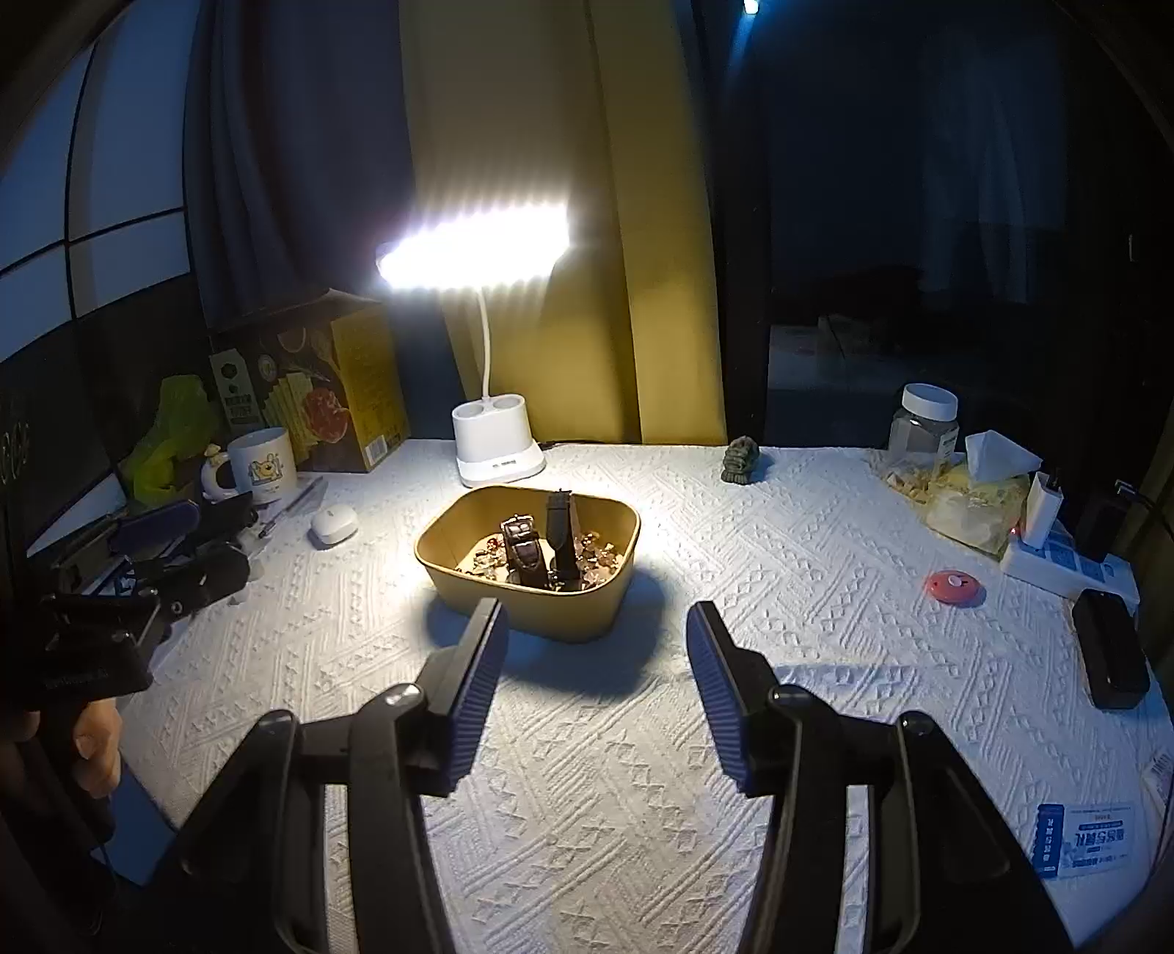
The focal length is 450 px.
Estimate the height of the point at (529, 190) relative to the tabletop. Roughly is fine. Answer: Its height is 32 centimetres.
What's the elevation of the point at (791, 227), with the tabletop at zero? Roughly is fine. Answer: It's 27 centimetres up.
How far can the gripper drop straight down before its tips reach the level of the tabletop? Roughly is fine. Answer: The tips are 15 centimetres up.
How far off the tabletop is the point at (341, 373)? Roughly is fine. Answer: Its height is 15 centimetres.
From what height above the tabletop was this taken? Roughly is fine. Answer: It's 25 centimetres up.
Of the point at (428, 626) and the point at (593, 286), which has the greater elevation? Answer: The point at (593, 286) is higher.
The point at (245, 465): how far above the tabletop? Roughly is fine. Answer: It's 8 centimetres up.
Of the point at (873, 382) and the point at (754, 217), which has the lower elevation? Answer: The point at (873, 382) is lower.
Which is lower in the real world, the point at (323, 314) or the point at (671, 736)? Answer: It's the point at (671, 736).
